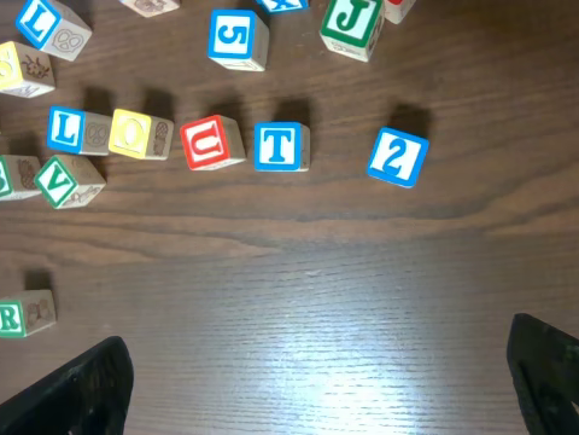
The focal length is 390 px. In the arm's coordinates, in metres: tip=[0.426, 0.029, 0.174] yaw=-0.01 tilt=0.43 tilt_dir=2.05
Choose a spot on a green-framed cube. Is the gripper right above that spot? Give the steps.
Green-framed cube: pixel (354, 19)
Spot straight below the gripper: (363, 252)
Error right in the image ≈ -0.003 m
Error up in the image ≈ 0.143 m
Image right, in the arm's axes = (cos(yaw), sin(yaw)) = (cos(-0.01), sin(-0.01)) = (1.000, -0.010)
Image up, in the arm's axes = (-sin(yaw), cos(yaw)) = (0.010, 1.000)
Move = error right × image right + error up × image up = -0.003 × (1.000, -0.010) + 0.143 × (0.010, 1.000) = (-0.002, 0.143) m
Goal = tip + move = (0.426, 0.029) + (-0.002, 0.143) = (0.424, 0.172) m
Length of the move = √((-0.002)² + 0.143²) = 0.143 m
Lined up (within 0.02 m)? 0.143 ≥ 0.02, so no
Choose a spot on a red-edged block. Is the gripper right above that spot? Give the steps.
Red-edged block: pixel (211, 140)
Spot straight below the gripper: (363, 252)
Error right in the image ≈ -0.097 m
Error up in the image ≈ 0.075 m
Image right, in the arm's axes = (cos(yaw), sin(yaw)) = (cos(-0.01), sin(-0.01)) = (1.000, -0.010)
Image up, in the arm's axes = (-sin(yaw), cos(yaw)) = (0.010, 1.000)
Move = error right × image right + error up × image up = -0.097 × (1.000, -0.010) + 0.075 × (0.010, 1.000) = (-0.096, 0.076) m
Goal = tip + move = (0.426, 0.029) + (-0.096, 0.076) = (0.330, 0.105) m
Length of the move = √((-0.096)² + 0.076²) = 0.122 m
Lined up (within 0.02 m)? 0.122 ≥ 0.02, so no
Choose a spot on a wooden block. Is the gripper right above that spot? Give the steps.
Wooden block: pixel (24, 309)
Spot straight below the gripper: (363, 252)
Error right in the image ≈ -0.265 m
Error up in the image ≈ -0.052 m
Image right, in the arm's axes = (cos(yaw), sin(yaw)) = (cos(-0.01), sin(-0.01)) = (1.000, -0.010)
Image up, in the arm's axes = (-sin(yaw), cos(yaw)) = (0.010, 1.000)
Move = error right × image right + error up × image up = -0.265 × (1.000, -0.010) + (-0.052) × (0.010, 1.000) = (-0.266, -0.049) m
Goal = tip + move = (0.426, 0.029) + (-0.266, -0.049) = (0.160, -0.020) m
Length of the move = √((-0.266)² + (-0.049)²) = 0.270 m
Lined up (within 0.02 m)? 0.270 ≥ 0.02, so no
